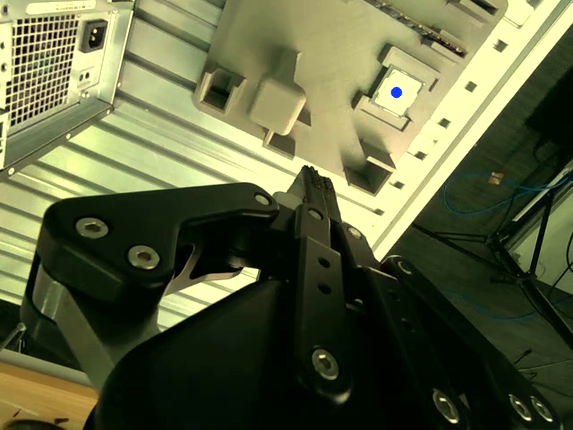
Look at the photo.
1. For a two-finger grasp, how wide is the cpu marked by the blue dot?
Around 3.6 cm.
